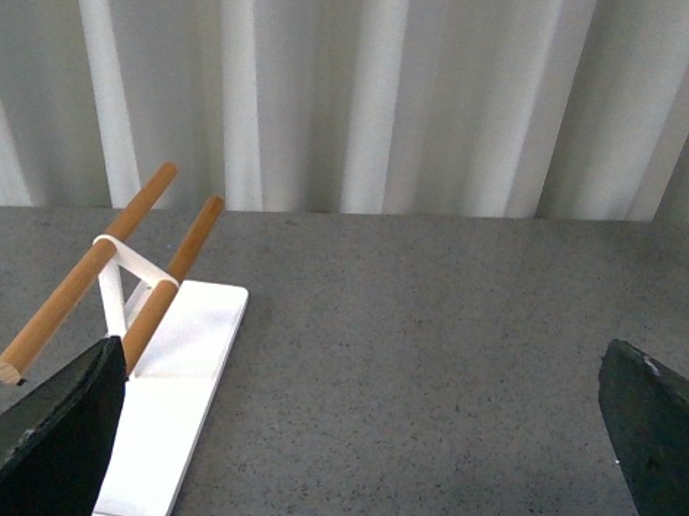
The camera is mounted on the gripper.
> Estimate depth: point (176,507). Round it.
15 inches.
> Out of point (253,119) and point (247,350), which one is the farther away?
Point (253,119).
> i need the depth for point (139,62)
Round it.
24 inches.
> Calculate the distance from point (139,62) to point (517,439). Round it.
20 inches.
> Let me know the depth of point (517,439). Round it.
18 inches.
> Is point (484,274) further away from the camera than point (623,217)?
Nope.
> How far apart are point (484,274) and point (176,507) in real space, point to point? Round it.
16 inches.
